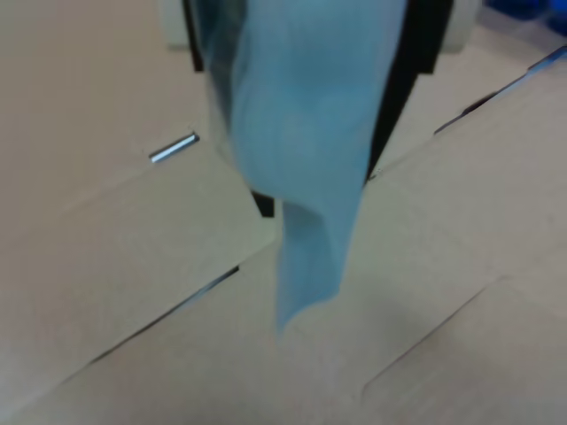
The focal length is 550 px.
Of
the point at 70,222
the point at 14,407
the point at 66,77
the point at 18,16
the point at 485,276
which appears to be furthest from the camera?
the point at 18,16

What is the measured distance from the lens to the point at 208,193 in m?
0.257

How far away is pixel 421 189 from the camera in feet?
0.836

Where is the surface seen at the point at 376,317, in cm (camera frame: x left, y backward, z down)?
(-3.5, -21.2, 4.1)

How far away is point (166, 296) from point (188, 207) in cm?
4.7

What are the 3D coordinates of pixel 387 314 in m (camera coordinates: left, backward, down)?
(-0.039, -0.213, 0.040)

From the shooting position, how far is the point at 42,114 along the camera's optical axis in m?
0.299

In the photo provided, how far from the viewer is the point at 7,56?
33.7 cm

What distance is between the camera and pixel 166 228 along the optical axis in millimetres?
244

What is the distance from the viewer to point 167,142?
28.1cm

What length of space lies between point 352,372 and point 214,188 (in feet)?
0.356

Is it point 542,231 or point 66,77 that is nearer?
point 542,231

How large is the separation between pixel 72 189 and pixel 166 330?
9.3cm

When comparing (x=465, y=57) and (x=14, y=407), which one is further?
(x=465, y=57)

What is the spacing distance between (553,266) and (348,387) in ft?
0.328

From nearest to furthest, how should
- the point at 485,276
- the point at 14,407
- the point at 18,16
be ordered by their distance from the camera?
1. the point at 14,407
2. the point at 485,276
3. the point at 18,16

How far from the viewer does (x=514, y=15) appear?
0.345 meters

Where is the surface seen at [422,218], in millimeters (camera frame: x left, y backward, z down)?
(-60, -243, 3)

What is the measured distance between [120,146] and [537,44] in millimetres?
246

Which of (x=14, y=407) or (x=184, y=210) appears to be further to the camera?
(x=184, y=210)

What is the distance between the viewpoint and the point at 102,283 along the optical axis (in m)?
0.226

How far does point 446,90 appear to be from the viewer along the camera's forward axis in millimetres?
301

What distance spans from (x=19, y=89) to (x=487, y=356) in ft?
0.917
